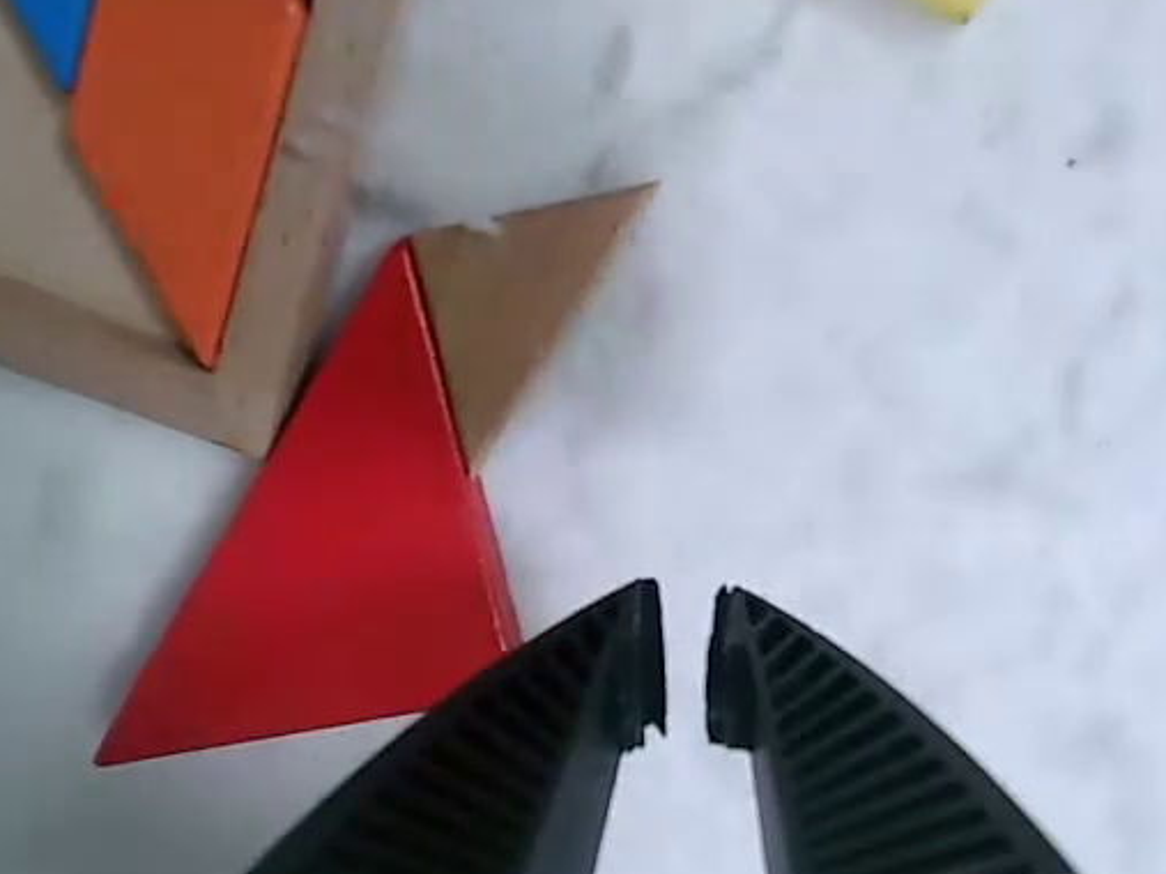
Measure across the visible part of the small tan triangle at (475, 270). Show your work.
Real span ≈ 2.3 cm
Edges: (420, 235), (565, 328)
Span in pixels = √((565 - 420)² + (328 - 235)²) = 172 px
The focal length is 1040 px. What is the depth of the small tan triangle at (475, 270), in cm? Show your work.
Distance = focal length · real span / span in pixels = 1040 · 2.3 / 172 = 13.9 cm
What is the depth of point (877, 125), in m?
0.14
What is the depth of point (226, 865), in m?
0.17
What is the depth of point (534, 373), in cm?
14.4
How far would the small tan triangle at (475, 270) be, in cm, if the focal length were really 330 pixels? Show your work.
Distance = focal length · real span / span in pixels = 330 · 2.3 / 172 = 4.4 cm
